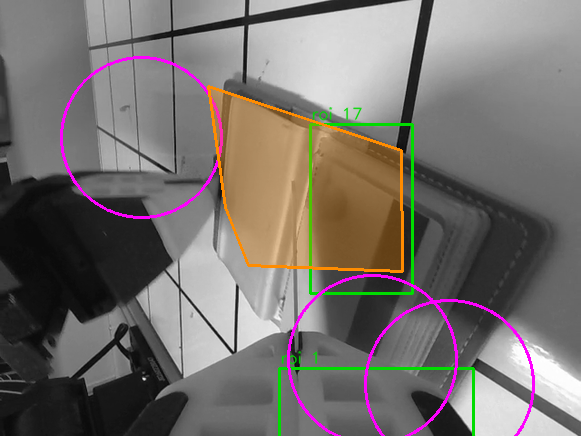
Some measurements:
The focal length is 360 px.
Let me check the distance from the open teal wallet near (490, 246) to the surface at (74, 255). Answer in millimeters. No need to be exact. 165 mm
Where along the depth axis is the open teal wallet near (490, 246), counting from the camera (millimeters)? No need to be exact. 94 mm
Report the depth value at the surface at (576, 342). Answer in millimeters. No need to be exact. 84 mm
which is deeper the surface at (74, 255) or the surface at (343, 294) The surface at (74, 255)
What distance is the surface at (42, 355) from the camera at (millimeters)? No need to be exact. 147 mm
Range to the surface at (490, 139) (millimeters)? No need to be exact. 92 mm
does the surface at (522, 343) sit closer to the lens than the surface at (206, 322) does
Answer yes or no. Yes
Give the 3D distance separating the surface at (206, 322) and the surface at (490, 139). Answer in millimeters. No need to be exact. 239 mm
